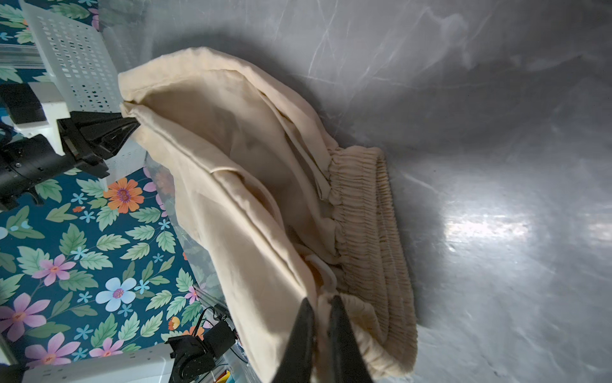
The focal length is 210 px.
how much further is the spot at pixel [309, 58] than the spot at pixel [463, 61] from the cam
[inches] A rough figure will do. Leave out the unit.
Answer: 2
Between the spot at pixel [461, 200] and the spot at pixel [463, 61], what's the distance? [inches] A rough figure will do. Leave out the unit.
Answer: 3
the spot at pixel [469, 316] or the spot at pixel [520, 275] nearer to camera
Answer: spot at pixel [520, 275]
